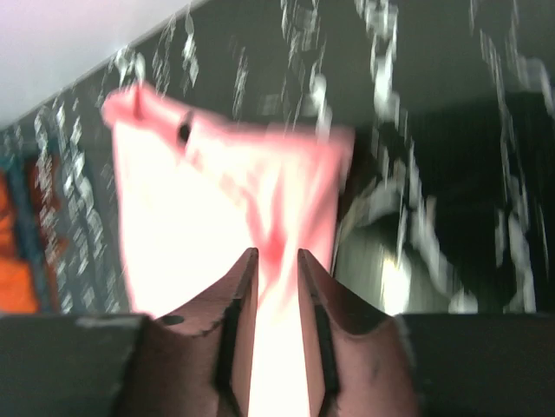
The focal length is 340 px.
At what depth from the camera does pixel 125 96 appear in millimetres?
264

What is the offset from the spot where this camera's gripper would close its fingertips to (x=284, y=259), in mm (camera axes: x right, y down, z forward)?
(4, 7, 41)

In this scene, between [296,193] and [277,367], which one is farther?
[277,367]

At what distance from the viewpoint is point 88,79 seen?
31.9cm

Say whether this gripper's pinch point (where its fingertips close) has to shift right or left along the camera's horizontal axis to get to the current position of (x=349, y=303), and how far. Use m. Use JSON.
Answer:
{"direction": "right", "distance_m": 0.019}

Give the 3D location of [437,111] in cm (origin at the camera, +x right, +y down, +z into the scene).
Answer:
(6.2, -4.0, 13.4)

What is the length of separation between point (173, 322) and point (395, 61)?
131mm

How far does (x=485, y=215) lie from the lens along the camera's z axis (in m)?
0.13

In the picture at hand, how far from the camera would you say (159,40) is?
0.788 feet

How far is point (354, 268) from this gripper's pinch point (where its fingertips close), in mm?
44

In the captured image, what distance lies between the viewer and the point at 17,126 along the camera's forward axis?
48.1cm

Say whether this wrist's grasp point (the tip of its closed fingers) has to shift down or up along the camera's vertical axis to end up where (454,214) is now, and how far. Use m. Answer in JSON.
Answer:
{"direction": "up", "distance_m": 0.019}

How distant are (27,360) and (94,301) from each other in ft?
1.41

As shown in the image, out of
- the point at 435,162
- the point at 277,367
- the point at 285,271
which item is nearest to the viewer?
the point at 435,162

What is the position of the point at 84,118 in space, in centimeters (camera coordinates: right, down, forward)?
(-19.7, -9.4, 33.8)

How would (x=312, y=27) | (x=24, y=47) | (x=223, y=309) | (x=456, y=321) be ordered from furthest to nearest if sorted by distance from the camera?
1. (x=24, y=47)
2. (x=312, y=27)
3. (x=223, y=309)
4. (x=456, y=321)

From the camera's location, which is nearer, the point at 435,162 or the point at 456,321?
the point at 456,321

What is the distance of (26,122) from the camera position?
0.46m

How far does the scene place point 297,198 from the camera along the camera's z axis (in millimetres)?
179

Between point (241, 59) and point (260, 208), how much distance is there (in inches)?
3.39

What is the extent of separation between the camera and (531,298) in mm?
124

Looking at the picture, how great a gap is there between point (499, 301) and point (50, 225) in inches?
20.35

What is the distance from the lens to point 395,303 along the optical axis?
0.16m

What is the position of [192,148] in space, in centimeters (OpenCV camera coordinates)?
(-6.0, -4.3, 22.7)

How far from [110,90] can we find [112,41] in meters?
0.05

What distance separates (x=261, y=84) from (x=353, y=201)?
84 mm

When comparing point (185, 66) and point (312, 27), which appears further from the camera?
point (185, 66)
